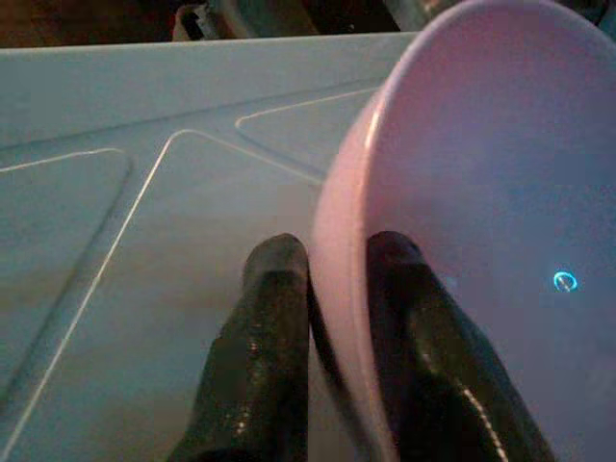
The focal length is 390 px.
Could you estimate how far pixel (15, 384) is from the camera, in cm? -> 7.4 cm
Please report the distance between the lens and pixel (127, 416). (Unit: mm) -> 80 mm
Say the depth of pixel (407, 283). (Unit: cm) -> 6.8 cm
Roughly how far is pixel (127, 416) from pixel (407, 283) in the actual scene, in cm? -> 6.3 cm
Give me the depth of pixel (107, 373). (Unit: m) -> 0.081 m
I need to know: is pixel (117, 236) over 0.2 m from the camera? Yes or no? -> no
